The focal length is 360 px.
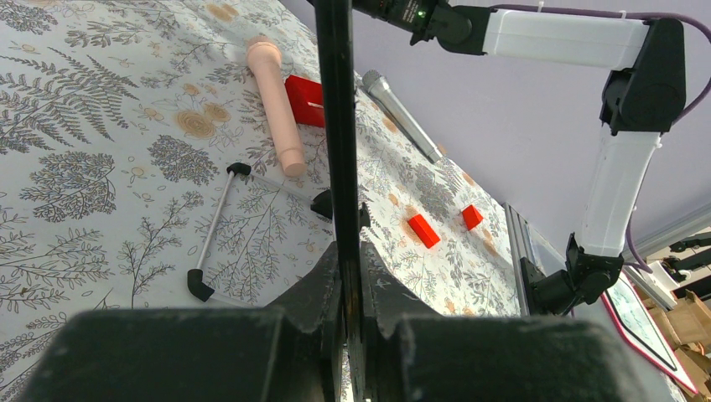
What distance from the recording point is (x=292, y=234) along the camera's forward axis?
1.197ft

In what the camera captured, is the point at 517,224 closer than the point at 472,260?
No

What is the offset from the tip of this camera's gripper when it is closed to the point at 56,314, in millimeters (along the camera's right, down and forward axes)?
(-171, 44, 56)

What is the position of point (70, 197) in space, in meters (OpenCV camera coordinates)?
(-0.201, -0.005, 0.250)

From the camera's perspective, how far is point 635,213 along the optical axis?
0.845 meters

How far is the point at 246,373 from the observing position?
0.100ft

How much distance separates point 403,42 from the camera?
767 millimetres

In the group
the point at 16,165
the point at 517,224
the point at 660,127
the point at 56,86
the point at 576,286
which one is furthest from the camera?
the point at 517,224

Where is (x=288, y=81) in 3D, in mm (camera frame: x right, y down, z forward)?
(-97, -174, 508)

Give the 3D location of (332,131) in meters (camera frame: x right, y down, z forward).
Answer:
(-0.005, -0.015, 0.076)

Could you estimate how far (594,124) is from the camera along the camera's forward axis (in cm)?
76.2

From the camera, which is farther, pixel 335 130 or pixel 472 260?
pixel 472 260

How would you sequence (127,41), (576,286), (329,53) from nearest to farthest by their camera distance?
(329,53) < (127,41) < (576,286)

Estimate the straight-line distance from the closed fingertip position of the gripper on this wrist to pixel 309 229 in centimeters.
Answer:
24.1

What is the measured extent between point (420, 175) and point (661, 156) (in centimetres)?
54.9

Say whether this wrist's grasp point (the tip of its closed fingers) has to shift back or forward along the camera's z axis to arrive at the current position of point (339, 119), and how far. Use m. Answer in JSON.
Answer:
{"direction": "back", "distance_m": 0.075}

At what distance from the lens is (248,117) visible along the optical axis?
1.439 ft

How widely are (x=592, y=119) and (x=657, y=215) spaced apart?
0.300 m

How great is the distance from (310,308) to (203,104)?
383 millimetres

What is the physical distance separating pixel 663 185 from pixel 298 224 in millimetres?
856

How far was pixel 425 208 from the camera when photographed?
59.0 cm

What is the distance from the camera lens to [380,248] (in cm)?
44.4

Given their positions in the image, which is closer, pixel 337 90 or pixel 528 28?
pixel 337 90

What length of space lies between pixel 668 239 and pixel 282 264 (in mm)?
953

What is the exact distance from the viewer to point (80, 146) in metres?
0.277

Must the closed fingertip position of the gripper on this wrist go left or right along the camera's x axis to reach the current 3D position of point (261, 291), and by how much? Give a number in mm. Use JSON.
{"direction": "left", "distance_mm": 78}
